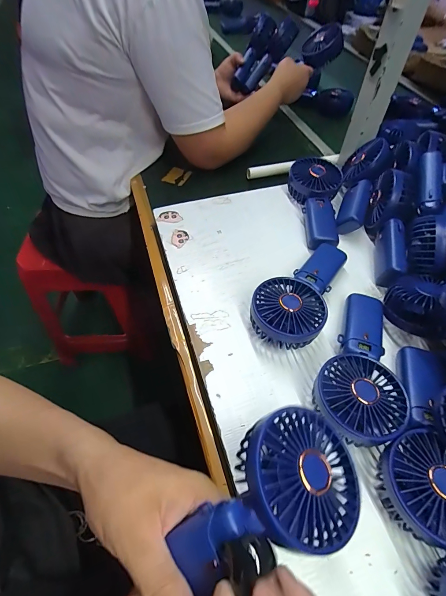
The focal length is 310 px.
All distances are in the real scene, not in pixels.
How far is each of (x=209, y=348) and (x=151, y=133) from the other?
1.548 feet

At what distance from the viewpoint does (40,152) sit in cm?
60.8

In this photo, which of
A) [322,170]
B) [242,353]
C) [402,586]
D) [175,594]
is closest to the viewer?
[175,594]

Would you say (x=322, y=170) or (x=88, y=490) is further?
(x=322, y=170)

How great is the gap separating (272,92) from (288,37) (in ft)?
0.695

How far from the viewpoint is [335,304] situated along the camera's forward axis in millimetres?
417

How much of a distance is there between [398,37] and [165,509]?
64.6 centimetres

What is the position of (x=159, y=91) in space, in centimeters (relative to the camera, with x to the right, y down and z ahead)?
(-10.8, -35.1, 53.6)

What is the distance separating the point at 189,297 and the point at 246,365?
0.393 ft

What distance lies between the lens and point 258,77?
0.800 m

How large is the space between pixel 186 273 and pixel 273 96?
0.505 m

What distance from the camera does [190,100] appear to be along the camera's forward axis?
54.2cm

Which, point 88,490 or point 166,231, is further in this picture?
point 166,231

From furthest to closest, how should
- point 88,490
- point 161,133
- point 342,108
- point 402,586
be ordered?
point 342,108 > point 161,133 > point 402,586 > point 88,490

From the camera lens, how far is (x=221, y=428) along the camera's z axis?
32.4 centimetres

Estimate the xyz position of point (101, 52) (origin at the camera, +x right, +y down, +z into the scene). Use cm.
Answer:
(-18.4, -37.0, 47.7)

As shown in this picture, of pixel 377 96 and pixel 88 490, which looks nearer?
pixel 88 490

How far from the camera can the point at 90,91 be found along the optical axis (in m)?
0.523

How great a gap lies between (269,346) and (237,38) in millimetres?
1568

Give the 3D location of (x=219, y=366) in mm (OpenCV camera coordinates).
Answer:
(-4, 79, 363)

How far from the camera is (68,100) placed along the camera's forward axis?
1.763 feet

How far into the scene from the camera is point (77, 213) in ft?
2.207

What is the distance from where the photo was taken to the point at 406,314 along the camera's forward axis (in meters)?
0.361
